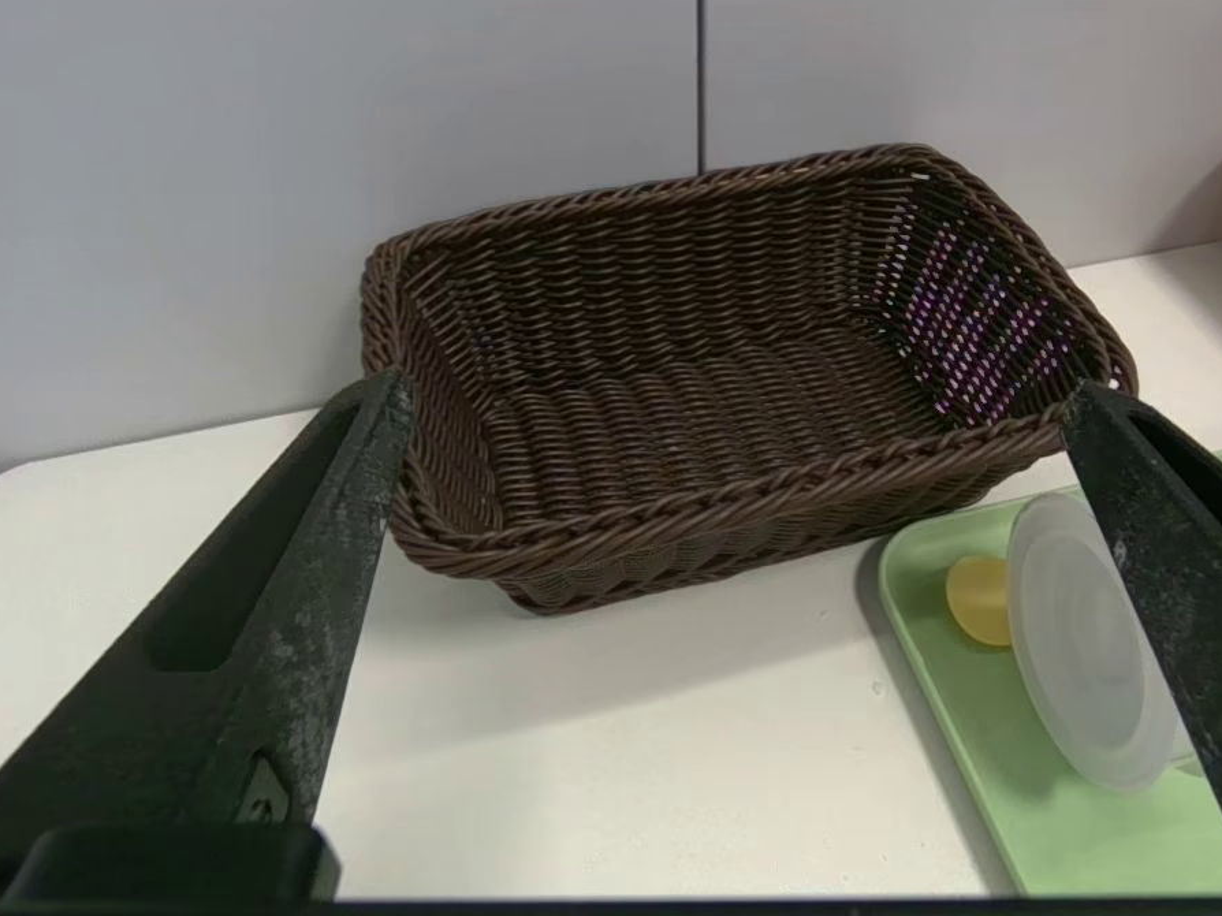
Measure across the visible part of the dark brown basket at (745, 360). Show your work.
Actual size ≈ 19.1 cm
Edge pixels: (711, 172), (783, 558)
Size in pixels = √((783 - 711)² + (558 - 172)²) = 393 px
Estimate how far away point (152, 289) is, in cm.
41.5
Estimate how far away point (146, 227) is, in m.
0.392
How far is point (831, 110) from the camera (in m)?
0.433
